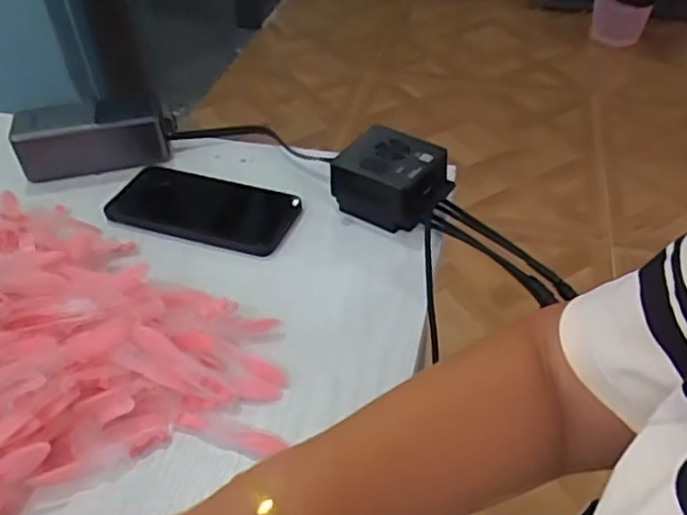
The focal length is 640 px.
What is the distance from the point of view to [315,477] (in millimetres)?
316

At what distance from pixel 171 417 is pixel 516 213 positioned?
161.5 cm

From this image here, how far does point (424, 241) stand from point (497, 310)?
103.3 centimetres

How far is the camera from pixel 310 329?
46.5 centimetres

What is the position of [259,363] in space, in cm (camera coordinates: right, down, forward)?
(-5.6, 7.2, 43.7)

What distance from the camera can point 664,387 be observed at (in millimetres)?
278

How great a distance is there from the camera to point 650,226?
1769mm

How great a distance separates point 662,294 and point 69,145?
51.9cm

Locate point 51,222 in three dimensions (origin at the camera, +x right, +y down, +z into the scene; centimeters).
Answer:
(-23.2, -2.8, 52.9)

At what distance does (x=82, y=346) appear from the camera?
0.42 metres

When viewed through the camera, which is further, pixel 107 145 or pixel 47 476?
pixel 107 145

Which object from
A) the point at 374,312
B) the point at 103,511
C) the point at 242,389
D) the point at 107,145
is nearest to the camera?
the point at 103,511

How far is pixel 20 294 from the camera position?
463 mm

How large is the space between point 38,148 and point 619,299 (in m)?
0.51

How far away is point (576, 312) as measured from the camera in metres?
0.34

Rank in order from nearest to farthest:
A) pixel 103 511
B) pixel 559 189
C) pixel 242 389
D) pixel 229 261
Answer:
pixel 103 511 → pixel 242 389 → pixel 229 261 → pixel 559 189

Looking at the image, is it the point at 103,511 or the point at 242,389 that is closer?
the point at 103,511

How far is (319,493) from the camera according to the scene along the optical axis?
1.025 ft

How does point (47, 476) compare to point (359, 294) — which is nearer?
point (47, 476)

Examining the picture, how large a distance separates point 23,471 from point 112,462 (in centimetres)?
4.6

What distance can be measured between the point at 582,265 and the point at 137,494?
151.7cm

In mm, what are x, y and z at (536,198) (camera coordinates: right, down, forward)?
(589, -179, 1924)

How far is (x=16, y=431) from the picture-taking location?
37.3 cm
